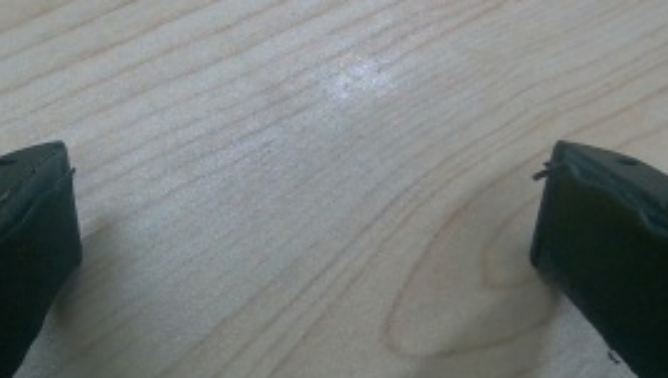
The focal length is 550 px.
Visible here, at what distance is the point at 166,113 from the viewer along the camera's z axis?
11.1 cm

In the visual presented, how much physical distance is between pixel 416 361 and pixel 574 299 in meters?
0.028

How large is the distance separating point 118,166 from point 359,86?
0.053 meters

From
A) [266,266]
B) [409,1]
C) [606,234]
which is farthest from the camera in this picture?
[409,1]

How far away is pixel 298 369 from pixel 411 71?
6.7 centimetres

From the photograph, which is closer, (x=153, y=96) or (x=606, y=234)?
(x=606, y=234)

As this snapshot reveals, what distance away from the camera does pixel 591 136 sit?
0.396ft

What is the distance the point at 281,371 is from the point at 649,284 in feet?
0.189

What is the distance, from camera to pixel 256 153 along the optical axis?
0.360 ft

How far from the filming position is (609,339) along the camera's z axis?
0.083 m

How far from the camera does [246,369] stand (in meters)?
0.095

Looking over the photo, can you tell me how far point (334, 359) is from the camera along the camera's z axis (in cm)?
9.8

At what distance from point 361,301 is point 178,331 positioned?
1.33 inches

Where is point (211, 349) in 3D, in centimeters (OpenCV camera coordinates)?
(-2.2, 2.9, 9.5)

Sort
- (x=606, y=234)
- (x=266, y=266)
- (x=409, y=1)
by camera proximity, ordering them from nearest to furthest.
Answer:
(x=606, y=234), (x=266, y=266), (x=409, y=1)

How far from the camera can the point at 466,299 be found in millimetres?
105

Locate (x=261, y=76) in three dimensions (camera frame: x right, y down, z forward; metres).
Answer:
(-0.016, -0.024, 0.116)

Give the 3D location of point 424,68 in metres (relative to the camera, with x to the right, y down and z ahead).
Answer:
(0.019, -0.026, 0.122)

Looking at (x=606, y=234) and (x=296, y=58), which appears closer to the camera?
(x=606, y=234)

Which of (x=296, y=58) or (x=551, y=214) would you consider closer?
(x=551, y=214)

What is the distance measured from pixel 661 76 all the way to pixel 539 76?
2.7cm

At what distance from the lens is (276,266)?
10.2cm

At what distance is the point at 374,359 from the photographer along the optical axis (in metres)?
0.099
